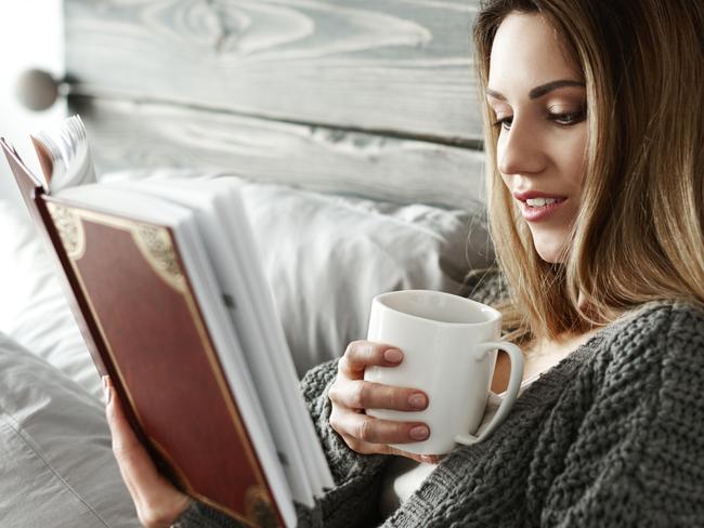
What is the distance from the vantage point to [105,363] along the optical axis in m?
0.65

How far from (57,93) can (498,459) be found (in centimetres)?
168

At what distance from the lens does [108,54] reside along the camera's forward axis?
6.22ft

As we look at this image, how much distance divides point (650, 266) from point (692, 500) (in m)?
0.22

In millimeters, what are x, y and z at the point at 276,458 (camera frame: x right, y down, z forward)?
(-51, 132, 542)

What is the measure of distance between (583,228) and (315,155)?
2.66 feet

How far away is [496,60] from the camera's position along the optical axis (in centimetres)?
81

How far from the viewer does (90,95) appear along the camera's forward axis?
199 cm

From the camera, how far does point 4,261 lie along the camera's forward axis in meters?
1.46

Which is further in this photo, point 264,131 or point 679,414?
point 264,131

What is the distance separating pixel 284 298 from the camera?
42.9 inches

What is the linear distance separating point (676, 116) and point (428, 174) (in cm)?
61

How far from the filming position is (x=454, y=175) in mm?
1264

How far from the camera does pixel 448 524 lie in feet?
2.30

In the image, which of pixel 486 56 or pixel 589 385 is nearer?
pixel 589 385

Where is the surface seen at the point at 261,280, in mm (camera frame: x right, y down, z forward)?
(-56, 10, 497)

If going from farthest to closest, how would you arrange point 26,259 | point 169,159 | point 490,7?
point 169,159
point 26,259
point 490,7

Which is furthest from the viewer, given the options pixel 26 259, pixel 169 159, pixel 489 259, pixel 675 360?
pixel 169 159

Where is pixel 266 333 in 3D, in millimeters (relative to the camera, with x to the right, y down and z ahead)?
(-54, 45, 509)

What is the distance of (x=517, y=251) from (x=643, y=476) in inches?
16.5

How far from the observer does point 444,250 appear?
1051 millimetres

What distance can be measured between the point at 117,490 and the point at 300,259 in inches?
15.6
